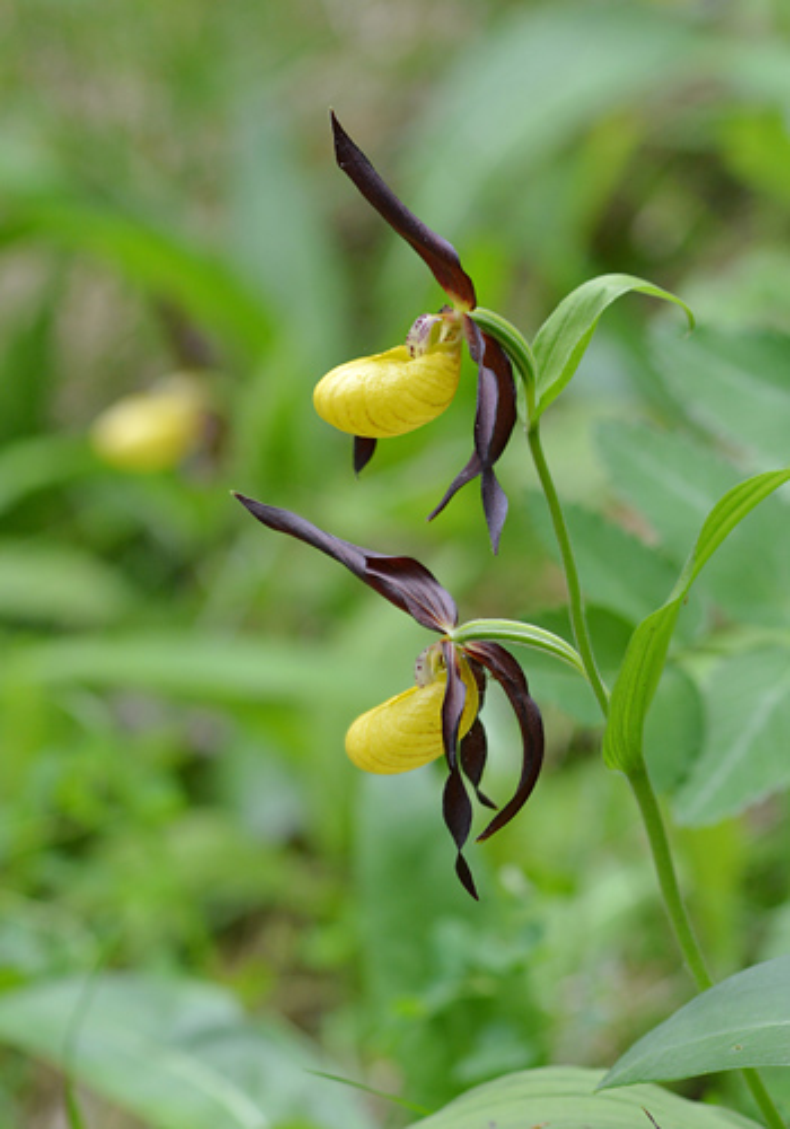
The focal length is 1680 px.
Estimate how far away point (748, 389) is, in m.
0.407
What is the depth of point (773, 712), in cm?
36.0
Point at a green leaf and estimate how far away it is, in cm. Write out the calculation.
Pixel: (581, 330)
Edge pixels: (536, 412), (642, 278)
Size in the image = √((642 − 536)² + (412 − 278)²) = 171 px
Physical size ≈ 2.9 cm
Distance = focal length × physical size / size in the image = 1680 × 2.9 / 171 = 28.5 cm
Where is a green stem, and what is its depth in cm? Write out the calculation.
Pixel: (567, 570)
Edge pixels: (533, 423), (603, 714)
Size in the image = √((603 − 533)² + (714 − 423)²) = 299 px
Physical size ≈ 5.3 cm
Distance = focal length × physical size / size in the image = 1680 × 5.3 / 299 = 29.8 cm
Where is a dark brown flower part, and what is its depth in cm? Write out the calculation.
Pixel: (454, 780)
Edge pixels: (448, 642), (475, 897)
Size in the image = √((475 − 448)² + (897 − 642)²) = 256 px
Physical size ≈ 4.8 cm
Distance = focal length × physical size / size in the image = 1680 × 4.8 / 256 = 31.5 cm
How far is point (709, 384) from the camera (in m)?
0.409
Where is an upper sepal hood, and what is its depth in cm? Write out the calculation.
Pixel: (405, 220)
Edge pixels: (332, 114), (475, 305)
Size in the image = √((475 − 332)² + (305 − 114)²) = 239 px
Physical size ≈ 4.1 cm
Distance = focal length × physical size / size in the image = 1680 × 4.1 / 239 = 28.8 cm
